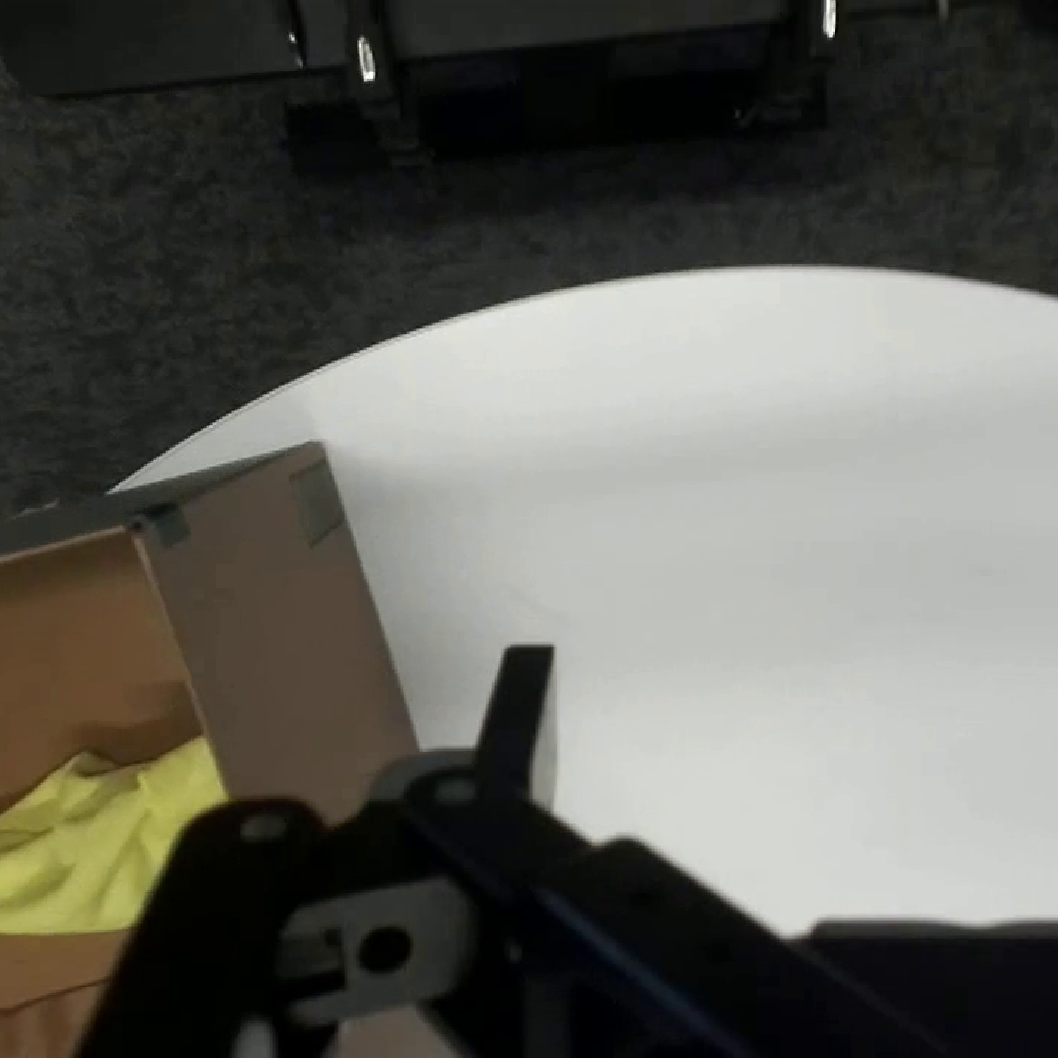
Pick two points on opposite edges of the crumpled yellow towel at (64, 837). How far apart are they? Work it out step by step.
Actual size ≈ 9.7 cm
Edges: (38, 781), (110, 933)
Size in the image = √((110 - 38)² + (933 - 781)²) = 168 px
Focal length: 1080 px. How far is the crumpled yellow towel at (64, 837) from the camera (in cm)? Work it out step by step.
Depth = focal length × actual size / size in the image = 1080 × 9.7 / 168 = 62.4 cm
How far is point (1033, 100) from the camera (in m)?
1.38
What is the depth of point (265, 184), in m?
1.44
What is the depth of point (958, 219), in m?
1.41
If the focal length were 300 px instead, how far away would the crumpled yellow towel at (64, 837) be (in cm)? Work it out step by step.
Depth = focal length × actual size / size in the image = 300 × 9.7 / 168 = 17.3 cm
